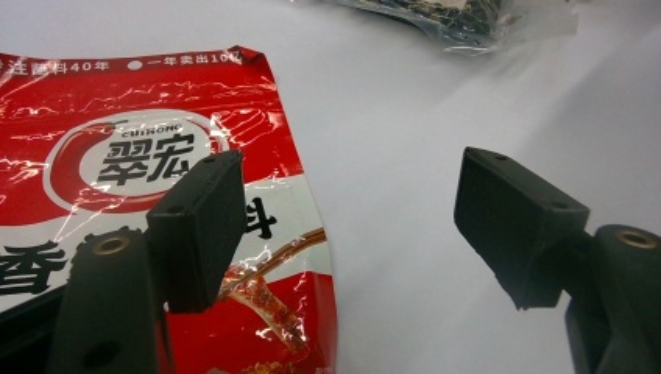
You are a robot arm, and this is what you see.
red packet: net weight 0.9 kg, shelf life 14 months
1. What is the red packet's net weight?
The red packet's net weight is 0.9 kg.
2. Quick one: depth of point (x=460, y=312)? A rough figure will do. Tell me briefly.
The depth of point (x=460, y=312) is 6 in.
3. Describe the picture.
An open black gripper hovers over a white surface with a red and white packet on the left and part of another clear-edged package at the top.
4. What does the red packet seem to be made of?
It seems to be made of shiny plastic film.
5. Please determine how far apart the red packet near (x=117, y=156) and point (x=460, y=312) are. A rough figure will do. Use a full sentence.
The red packet near (x=117, y=156) and point (x=460, y=312) sit about 7 in from each other.
6. Could you tell me how far apart point (x=381, y=296) and point (x=267, y=84) really are? A rough figure will do. Use a full sentence.
The direct distance between point (x=381, y=296) and point (x=267, y=84) works out to 6 in.
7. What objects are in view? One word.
Packets
